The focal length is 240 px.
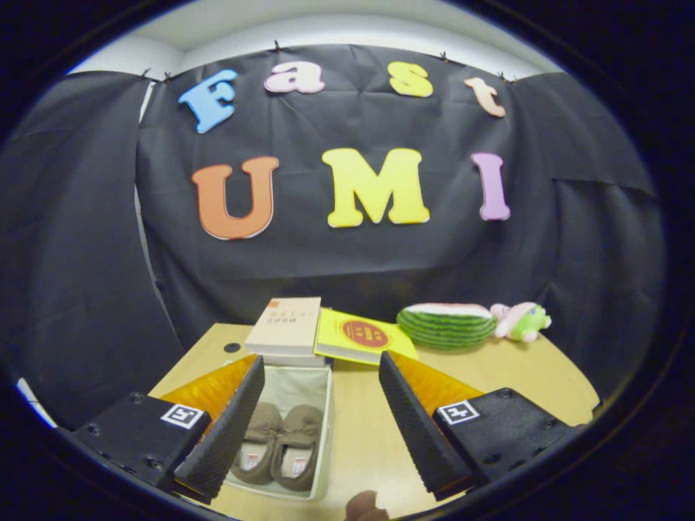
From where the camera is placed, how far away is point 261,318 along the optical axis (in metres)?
0.60

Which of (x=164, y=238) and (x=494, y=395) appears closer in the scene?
(x=494, y=395)

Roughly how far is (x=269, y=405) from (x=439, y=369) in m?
0.42

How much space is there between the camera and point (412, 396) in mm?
89

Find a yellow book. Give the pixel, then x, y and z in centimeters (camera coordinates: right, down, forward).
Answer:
[358,338], at (3.1, 21.7, 55.3)

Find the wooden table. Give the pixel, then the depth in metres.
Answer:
(499,376), 0.443 metres

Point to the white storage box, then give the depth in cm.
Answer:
(326, 427), 21.8 cm

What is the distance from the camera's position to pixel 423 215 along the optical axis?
819 millimetres

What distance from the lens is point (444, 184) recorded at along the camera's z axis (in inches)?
31.59

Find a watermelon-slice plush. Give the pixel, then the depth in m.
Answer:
(446, 324), 0.568 m

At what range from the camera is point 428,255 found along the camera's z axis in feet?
2.76

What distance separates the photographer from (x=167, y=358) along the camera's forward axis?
0.69 metres

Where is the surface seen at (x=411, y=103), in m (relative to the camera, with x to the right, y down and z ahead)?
(0.280, -0.719, 0.727)

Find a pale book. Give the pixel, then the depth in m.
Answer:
[287, 327], 0.552 m

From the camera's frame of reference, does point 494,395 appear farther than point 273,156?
No

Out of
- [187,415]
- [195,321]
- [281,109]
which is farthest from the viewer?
[195,321]

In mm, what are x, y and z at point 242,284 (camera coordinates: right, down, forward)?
(-383, 100, 802)

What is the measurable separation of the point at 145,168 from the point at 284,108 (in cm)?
64.6

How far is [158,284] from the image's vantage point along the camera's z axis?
77.8cm

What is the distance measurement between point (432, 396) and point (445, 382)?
16mm

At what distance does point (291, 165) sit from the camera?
752 millimetres

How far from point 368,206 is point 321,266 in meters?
0.29
